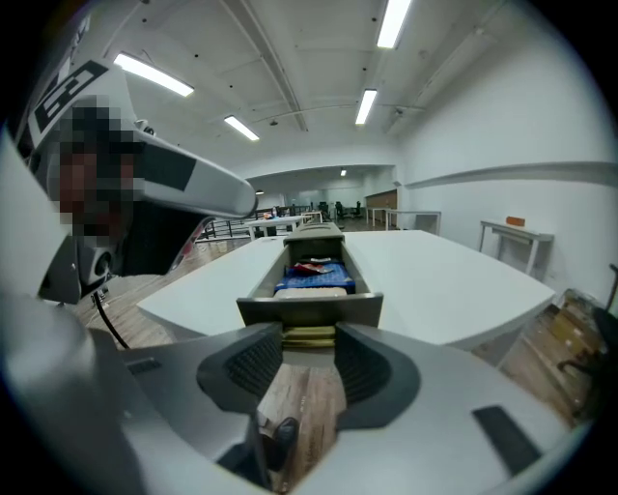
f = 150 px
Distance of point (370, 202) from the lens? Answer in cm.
It's about 561.8 centimeters away.
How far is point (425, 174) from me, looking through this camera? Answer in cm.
About 261.6 centimeters from the camera.
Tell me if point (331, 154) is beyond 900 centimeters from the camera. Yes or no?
no
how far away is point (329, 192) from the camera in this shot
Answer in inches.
Roughly 225.7 inches from the viewpoint.
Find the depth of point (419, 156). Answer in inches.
That's 103.6 inches.
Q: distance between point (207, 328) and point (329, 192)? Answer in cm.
618.4 centimeters or so.
